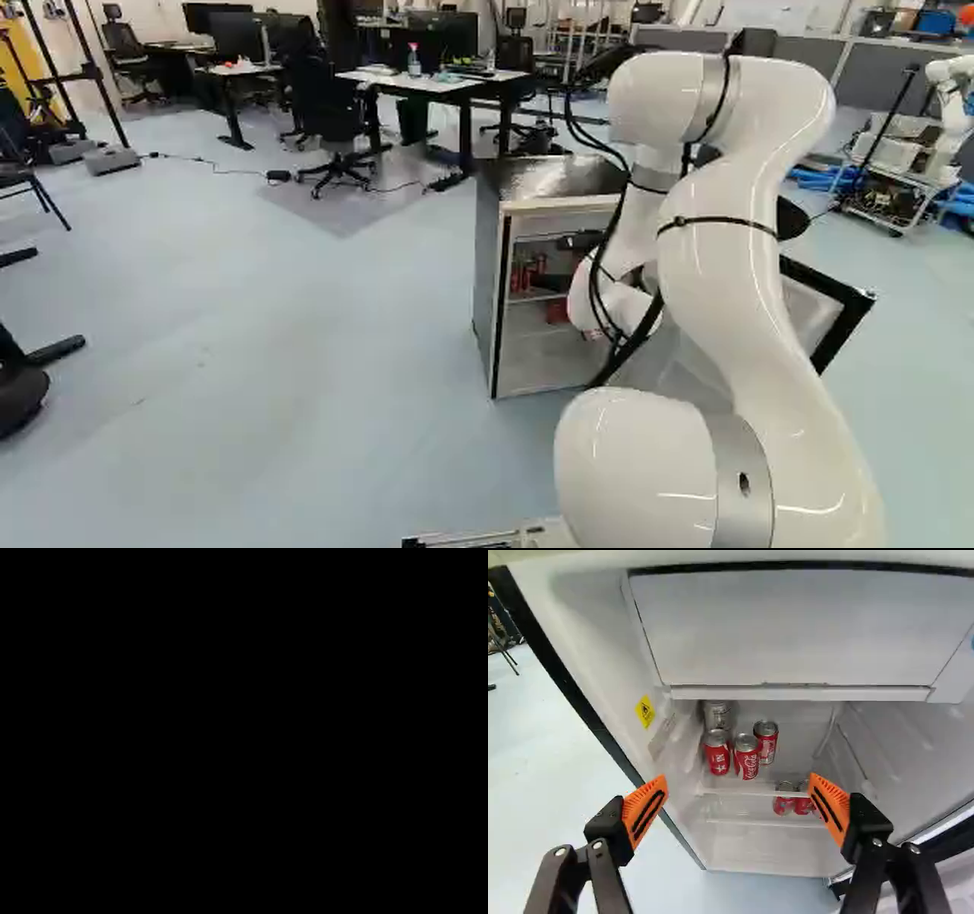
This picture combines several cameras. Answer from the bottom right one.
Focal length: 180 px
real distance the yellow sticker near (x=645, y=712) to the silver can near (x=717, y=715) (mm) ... 196
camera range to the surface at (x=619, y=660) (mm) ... 175
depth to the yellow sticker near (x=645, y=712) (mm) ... 220
